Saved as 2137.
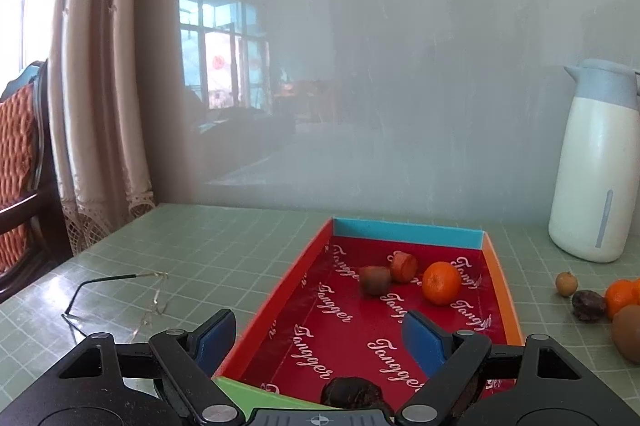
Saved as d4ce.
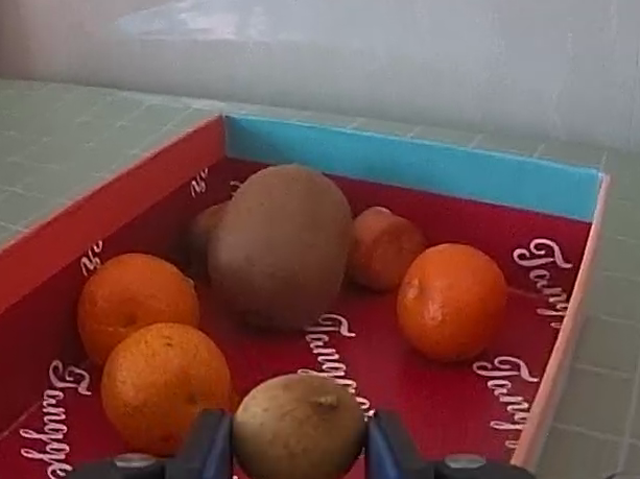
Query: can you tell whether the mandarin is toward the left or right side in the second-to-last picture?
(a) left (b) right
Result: b
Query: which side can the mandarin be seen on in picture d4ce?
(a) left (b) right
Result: a
